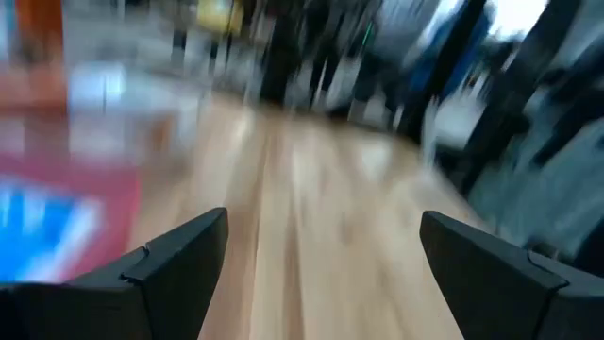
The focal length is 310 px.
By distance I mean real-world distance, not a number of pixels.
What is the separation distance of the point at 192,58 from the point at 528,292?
72.6cm

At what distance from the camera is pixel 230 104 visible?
1.770 feet

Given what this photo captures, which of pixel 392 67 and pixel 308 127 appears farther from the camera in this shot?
pixel 392 67

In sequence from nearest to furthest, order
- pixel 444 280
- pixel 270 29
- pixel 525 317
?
1. pixel 525 317
2. pixel 444 280
3. pixel 270 29

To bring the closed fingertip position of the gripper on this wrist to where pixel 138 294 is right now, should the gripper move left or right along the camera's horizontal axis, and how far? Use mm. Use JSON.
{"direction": "left", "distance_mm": 41}

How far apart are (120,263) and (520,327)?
0.088 metres

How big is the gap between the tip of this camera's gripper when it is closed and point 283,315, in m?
0.156

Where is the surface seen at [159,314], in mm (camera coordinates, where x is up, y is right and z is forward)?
(-30, -30, 64)

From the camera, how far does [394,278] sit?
30.7 cm

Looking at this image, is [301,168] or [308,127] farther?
[308,127]

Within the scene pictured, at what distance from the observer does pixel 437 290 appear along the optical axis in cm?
31.2

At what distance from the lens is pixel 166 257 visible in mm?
68

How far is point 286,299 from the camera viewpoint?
24.6cm

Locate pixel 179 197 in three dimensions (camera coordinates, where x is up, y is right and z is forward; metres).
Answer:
(-0.025, -0.124, 0.305)

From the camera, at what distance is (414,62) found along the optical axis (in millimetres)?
732

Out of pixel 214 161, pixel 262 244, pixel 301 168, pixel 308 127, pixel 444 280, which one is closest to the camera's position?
pixel 444 280

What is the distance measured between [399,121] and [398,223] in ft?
1.498

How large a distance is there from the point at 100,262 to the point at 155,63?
0.465 meters

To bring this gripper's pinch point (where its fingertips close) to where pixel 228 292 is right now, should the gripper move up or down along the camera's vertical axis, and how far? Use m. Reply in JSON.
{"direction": "down", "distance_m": 0.073}

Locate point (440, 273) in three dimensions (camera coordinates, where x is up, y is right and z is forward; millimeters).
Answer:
(-32, 43, 95)

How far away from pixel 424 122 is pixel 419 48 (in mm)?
168

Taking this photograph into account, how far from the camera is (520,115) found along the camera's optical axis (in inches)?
31.41

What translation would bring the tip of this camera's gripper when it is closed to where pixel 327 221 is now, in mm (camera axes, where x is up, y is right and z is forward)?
(-36, 16, 237)

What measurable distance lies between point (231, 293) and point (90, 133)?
0.826 feet

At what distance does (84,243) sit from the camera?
0.740 ft

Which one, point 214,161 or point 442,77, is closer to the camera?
point 214,161

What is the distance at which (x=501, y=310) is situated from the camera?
7.1cm
